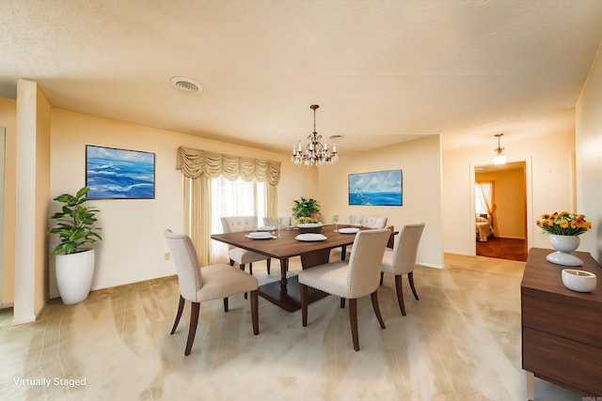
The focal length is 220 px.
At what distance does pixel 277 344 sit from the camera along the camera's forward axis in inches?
71.1

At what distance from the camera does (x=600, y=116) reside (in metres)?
1.67

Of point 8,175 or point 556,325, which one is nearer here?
point 556,325

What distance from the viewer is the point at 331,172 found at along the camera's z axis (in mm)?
5719

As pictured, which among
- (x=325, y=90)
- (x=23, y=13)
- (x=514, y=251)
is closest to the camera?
(x=23, y=13)

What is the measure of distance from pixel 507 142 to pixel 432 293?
11.9ft

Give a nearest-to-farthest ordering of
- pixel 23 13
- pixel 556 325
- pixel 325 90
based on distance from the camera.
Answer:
pixel 556 325, pixel 23 13, pixel 325 90

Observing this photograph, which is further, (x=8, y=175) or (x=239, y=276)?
(x=8, y=175)

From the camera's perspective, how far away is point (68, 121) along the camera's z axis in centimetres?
278

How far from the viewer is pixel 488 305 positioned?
8.06ft

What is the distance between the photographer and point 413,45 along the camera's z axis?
1.63 m

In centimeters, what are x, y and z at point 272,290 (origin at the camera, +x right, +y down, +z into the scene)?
(-35, 112, 274)

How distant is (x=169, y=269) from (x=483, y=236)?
7744mm

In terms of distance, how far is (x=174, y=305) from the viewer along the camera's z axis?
98.2 inches

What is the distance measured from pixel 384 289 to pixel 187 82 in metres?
3.32

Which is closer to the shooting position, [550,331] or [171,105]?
[550,331]

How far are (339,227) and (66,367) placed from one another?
292cm

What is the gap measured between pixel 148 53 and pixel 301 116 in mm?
1774

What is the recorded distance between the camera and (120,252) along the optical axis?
122 inches

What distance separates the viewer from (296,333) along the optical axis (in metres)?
1.95

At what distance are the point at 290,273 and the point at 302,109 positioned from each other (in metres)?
2.47

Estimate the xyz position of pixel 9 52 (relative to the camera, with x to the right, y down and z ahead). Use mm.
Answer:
(-2244, -1145, 1709)

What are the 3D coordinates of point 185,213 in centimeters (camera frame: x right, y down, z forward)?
(-192, 22, 370)
